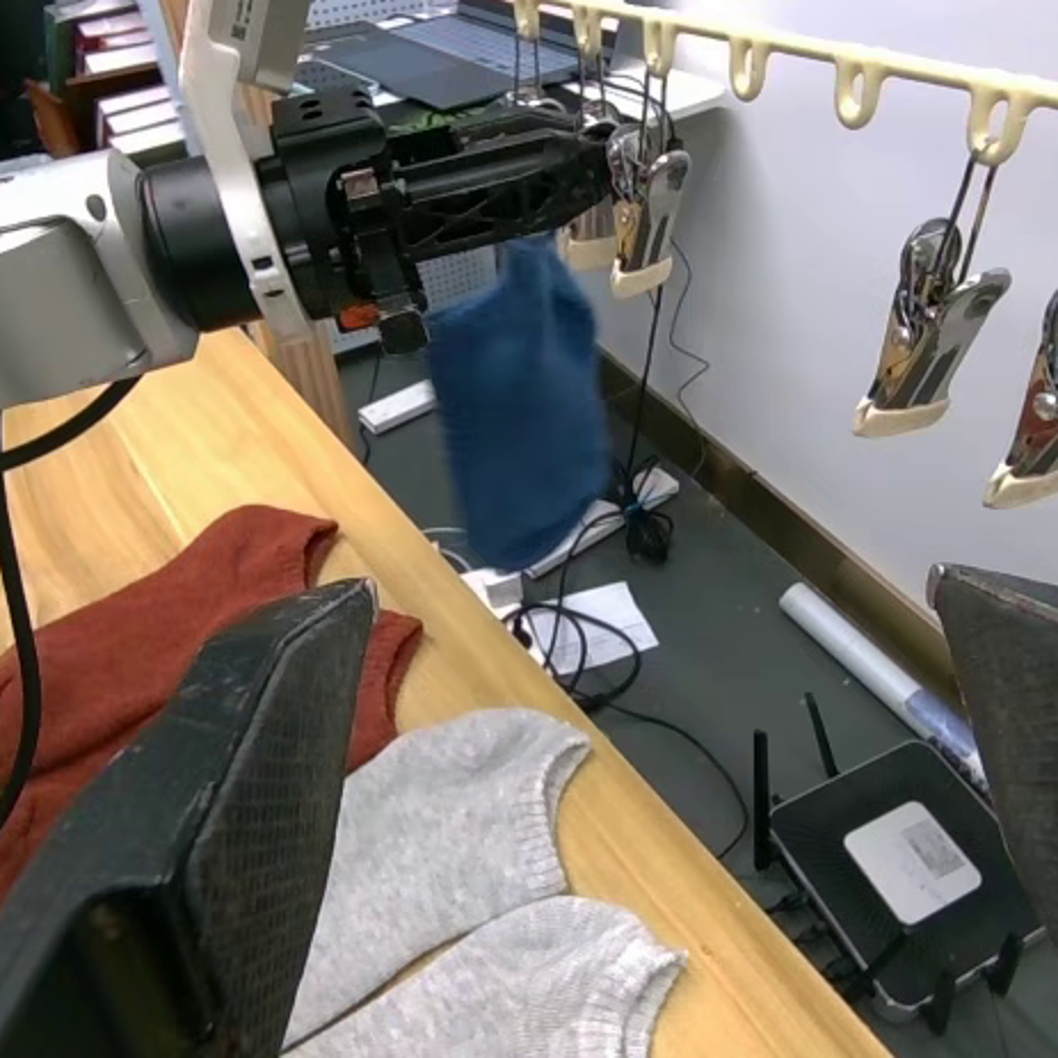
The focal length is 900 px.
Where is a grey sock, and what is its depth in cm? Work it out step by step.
Pixel: (444, 842)
Edge pixels: (368, 765), (461, 933)
Size in the image = √((461 − 368)² + (933 − 765)²) = 192 px
Physical size ≈ 7.1 cm
Depth = focal length × physical size ÷ size in the image = 900 × 7.1 ÷ 192 = 33.3 cm
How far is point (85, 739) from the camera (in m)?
0.348
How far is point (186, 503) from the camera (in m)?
0.474
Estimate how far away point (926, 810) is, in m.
0.989
